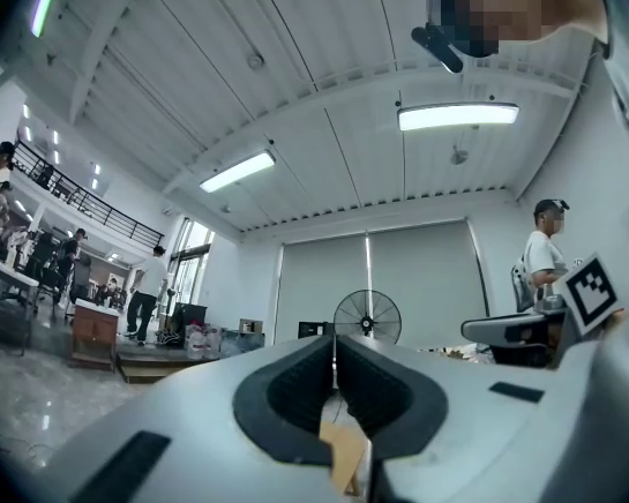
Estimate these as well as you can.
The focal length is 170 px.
- the surface at (286, 287) depth from viewpoint: 3.30 meters
- shallower of the surface at (337, 254) and the surface at (344, 171): The surface at (344, 171)
- depth at the surface at (215, 333): 2.87 meters
- est. distance the surface at (257, 269) to the surface at (233, 263): 0.80 meters
- viewer distance to the surface at (257, 269): 3.49 meters
- range to the surface at (459, 339): 1.81 meters
